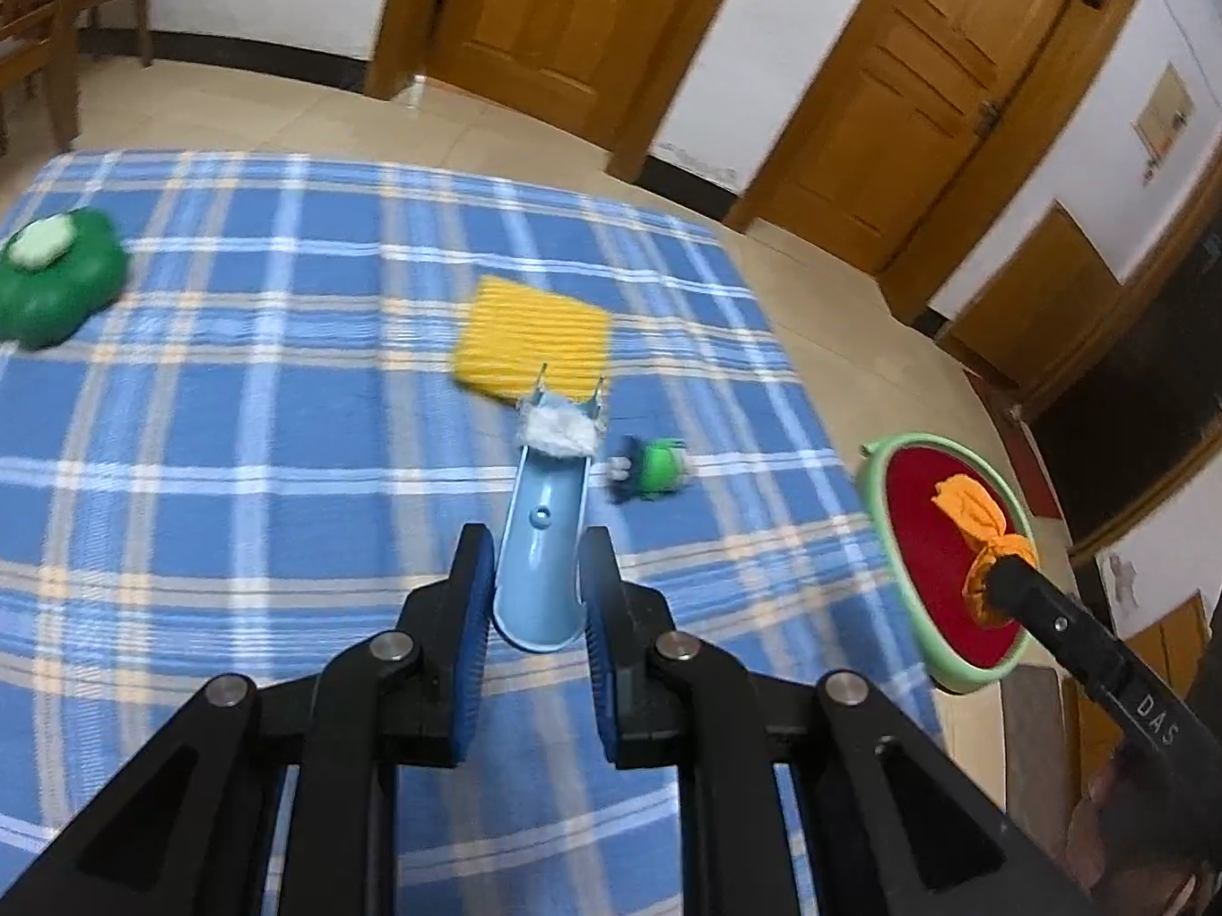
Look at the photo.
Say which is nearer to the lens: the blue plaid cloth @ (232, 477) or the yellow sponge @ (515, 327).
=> The blue plaid cloth.
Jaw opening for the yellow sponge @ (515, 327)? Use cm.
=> 7.5 cm.
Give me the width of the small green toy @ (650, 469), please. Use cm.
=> 2.7 cm.
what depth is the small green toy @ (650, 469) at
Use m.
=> 0.247 m.
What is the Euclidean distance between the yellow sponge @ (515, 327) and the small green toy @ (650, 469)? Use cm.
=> 9.8 cm.
